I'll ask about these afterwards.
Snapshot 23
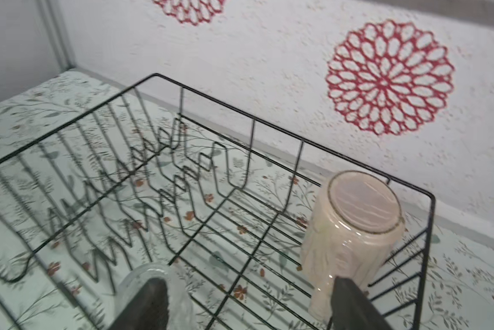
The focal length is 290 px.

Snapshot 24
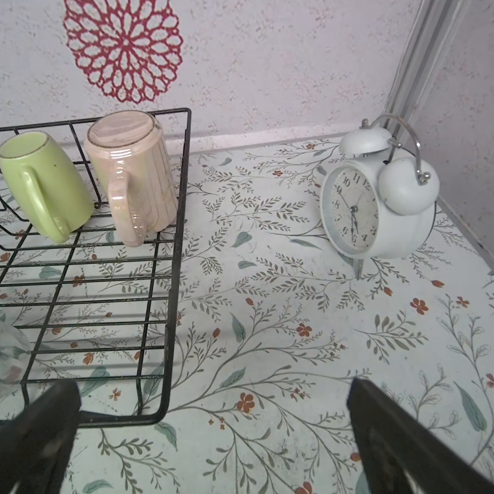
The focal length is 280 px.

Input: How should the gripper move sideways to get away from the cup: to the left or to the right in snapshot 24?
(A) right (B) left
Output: A
